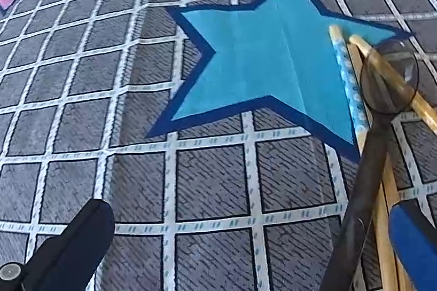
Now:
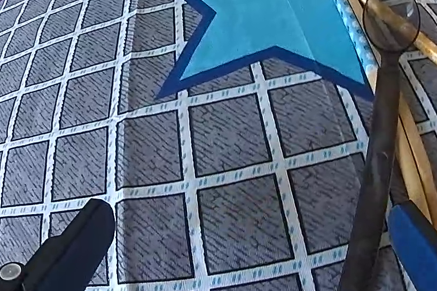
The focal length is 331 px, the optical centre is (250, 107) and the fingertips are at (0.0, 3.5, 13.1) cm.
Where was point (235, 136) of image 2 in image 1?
[217, 185]
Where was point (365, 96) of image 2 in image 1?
[351, 157]
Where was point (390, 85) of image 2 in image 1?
[378, 148]
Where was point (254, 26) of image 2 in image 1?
[251, 71]
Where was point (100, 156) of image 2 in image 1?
[88, 187]
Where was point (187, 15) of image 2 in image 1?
[186, 52]
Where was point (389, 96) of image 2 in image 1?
[375, 159]
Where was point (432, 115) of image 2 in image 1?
[417, 181]
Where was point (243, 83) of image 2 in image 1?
[232, 132]
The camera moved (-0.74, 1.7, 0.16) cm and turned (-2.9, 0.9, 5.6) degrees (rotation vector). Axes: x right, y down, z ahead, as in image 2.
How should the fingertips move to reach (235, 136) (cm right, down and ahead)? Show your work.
In image 1: (217, 185)
Lens distortion: small
Corrected for the turn = (217, 185) rotated by (2.9, -0.9, -5.6) degrees = (219, 171)
Parallax in y = 171 - 136 = 35 px
Pixels from centre = 171 - 107 = 64 px
Depth = (focal length × move down - pixels from centre × move ahead) / parallax = (331 × 1.7 - 64 × 0.16) / 35 = (562.7 - 10.24) / 35 = 552.46 / 35 = 15.8 cm
Right of the camera = (x - centre x) × depth / focal length = (235 - 250) × 15.8 / 331 = -0.7 cm
Down from the camera = (y - centre y) × depth / focal length = (136 - 107) × 15.8 / 331 = 1.4 cm
From the fingertips = (right, down, depth) - fingertips = (-0.7, 1.4, 15.8) - (0.0, 3.5, 13.1) = (-0.7, -2.1, 2.7) cm
Between the fingers? no
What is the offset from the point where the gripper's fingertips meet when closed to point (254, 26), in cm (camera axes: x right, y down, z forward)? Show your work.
In image 1: (251, 71)
Lens distortion: too large to triangulate
Depth ≈ 18.8 cm
Right of the camera = (x - centre x) × depth / focal length = (254 - 250) × 18.8 / 331 = 0.2 cm
Down from the camera = (y - centre y) × depth / focal length = (26 - 107) × 18.8 / 331 = -4.6 cm
From the fingertips = (right, down, depth) - fingertips = (0.2, -4.6, 18.8) - (0.0, 3.5, 13.1) = (0.2, -8.1, 5.7) cm
Between the fingers? no
